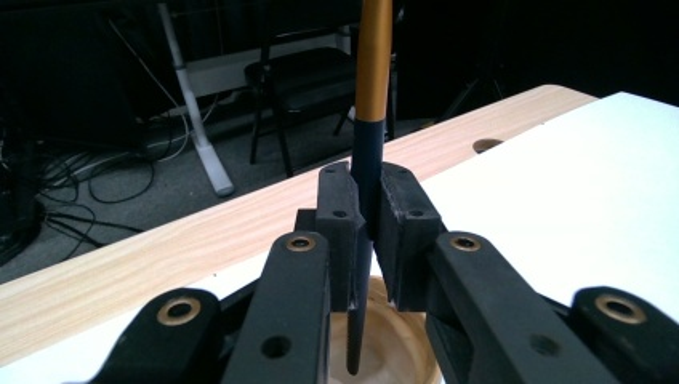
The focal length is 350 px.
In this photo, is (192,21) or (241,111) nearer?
(192,21)

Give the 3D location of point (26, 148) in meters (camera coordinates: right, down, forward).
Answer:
(-1.236, -0.175, 1.361)

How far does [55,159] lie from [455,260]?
186.6 cm

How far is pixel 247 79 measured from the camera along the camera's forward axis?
3.895 ft

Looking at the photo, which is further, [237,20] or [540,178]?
[237,20]

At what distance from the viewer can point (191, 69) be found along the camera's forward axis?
1.383 m

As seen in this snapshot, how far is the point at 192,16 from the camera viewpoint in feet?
4.852

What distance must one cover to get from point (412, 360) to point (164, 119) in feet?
6.150

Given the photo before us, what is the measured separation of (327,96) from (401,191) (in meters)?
1.001

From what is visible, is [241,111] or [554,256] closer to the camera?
[554,256]

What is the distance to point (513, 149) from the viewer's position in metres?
0.386

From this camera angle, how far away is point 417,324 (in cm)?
15.4

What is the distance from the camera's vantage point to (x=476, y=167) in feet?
1.189

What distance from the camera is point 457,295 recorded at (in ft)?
0.208

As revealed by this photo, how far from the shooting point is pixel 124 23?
1.418 meters

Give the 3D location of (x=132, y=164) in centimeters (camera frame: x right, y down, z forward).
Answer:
(-94.0, -12.8, 156.6)

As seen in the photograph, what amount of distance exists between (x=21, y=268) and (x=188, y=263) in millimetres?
1247

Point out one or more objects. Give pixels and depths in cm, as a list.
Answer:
- pencil [369, 120]: 9.3 cm
